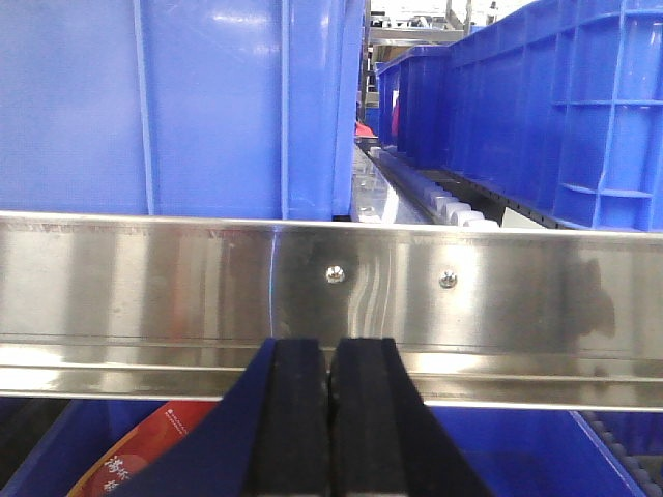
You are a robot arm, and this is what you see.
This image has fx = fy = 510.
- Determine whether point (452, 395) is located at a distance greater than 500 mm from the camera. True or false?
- False
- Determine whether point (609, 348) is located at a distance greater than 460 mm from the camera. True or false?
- False
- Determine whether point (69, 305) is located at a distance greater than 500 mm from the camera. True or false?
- False
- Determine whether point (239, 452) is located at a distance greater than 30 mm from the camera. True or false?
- True
